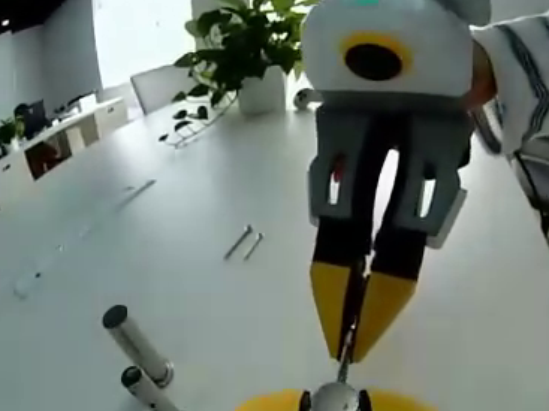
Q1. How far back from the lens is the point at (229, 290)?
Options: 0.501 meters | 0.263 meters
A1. 0.263 meters

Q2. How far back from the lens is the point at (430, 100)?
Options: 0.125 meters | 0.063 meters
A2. 0.125 meters

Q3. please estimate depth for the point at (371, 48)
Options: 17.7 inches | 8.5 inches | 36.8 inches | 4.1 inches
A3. 4.1 inches

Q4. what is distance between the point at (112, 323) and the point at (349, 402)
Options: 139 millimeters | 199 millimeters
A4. 139 millimeters

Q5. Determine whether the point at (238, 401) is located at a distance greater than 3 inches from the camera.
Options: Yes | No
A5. Yes

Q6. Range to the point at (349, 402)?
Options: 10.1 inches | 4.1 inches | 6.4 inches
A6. 4.1 inches

